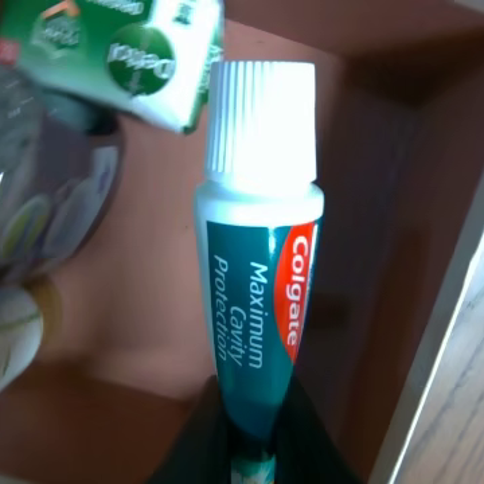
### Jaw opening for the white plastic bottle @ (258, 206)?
0.017 m.

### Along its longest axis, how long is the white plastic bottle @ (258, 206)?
0.062 m.

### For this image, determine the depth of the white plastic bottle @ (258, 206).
0.060 m.

